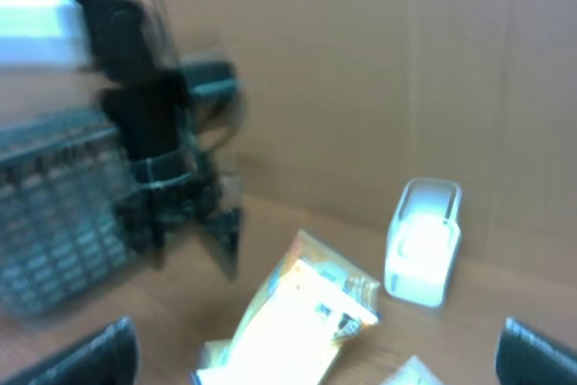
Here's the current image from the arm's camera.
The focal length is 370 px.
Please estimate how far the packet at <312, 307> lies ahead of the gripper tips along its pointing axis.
About 28 centimeters.

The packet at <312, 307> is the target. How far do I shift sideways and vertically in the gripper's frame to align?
Left: 1 centimeter, down: 23 centimeters.

